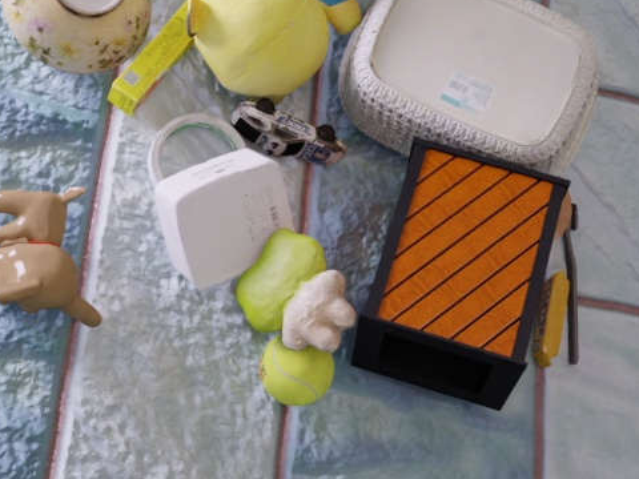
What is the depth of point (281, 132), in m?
1.135
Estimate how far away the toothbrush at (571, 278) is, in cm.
120.5
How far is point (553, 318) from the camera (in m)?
1.166
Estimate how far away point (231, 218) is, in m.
1.051
